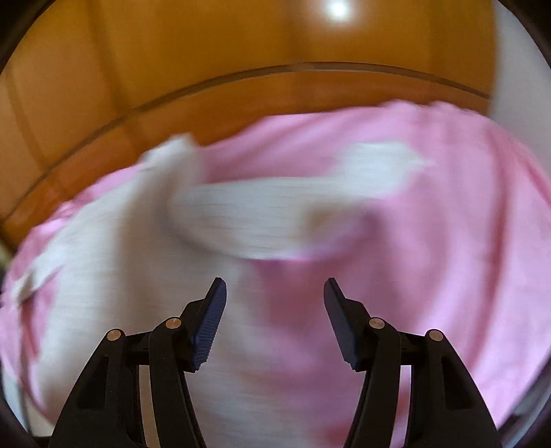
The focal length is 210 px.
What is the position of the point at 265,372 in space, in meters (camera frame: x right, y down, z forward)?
(-0.008, 0.114, 0.140)

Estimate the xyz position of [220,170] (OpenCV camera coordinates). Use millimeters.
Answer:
(-80, -83, 289)

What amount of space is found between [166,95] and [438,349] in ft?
1.680

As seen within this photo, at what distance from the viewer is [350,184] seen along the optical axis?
0.240 m

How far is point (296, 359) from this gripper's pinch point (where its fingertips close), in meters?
0.070

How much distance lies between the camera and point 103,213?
235 mm

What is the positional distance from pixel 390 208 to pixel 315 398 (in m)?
0.204

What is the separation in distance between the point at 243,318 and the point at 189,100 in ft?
1.360

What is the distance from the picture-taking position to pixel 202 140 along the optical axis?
1.401 ft

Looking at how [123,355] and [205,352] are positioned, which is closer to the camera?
[123,355]

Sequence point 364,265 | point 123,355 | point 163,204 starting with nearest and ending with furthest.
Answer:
1. point 123,355
2. point 364,265
3. point 163,204

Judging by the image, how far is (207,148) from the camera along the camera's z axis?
13.19 inches

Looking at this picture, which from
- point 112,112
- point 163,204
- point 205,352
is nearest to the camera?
point 205,352

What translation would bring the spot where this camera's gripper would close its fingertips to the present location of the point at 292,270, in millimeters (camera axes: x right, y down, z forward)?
(14, 1, 60)

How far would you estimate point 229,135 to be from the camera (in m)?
0.427

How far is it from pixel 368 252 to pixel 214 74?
15.99 inches

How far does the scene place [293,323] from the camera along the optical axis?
0.162 m

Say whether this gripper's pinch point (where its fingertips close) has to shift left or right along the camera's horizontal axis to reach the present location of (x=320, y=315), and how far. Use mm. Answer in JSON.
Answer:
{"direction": "right", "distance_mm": 36}

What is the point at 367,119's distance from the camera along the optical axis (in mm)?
309

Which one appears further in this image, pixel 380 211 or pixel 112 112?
pixel 112 112

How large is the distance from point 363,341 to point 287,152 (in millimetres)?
259

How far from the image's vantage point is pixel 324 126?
0.997 feet

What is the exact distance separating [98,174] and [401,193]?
0.678m

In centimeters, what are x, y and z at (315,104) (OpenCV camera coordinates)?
(8.3, -26.5, 39.4)

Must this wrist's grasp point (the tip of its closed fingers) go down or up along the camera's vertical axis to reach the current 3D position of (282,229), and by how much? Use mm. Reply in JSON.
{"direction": "up", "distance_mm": 35}

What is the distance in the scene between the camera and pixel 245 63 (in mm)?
313

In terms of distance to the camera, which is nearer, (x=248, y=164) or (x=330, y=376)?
(x=330, y=376)
